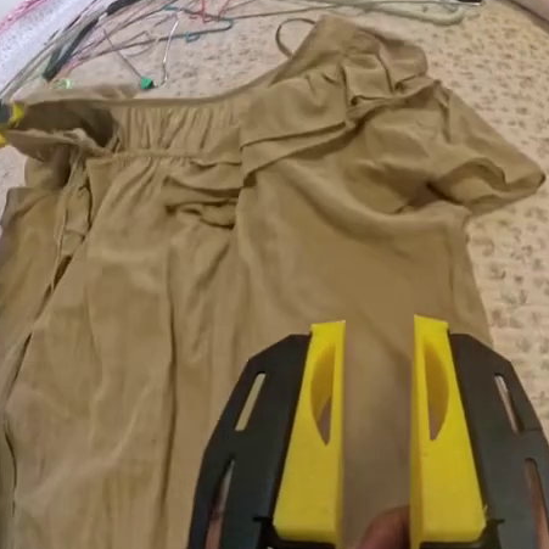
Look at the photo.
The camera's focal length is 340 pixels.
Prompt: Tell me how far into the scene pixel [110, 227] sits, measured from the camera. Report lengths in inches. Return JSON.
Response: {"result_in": 13.3}

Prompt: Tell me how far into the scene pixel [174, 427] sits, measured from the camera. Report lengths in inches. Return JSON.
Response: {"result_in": 10.4}

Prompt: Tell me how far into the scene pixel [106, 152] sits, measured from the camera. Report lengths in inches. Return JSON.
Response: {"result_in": 16.3}

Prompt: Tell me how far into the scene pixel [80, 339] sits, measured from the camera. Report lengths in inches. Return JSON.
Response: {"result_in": 12.6}

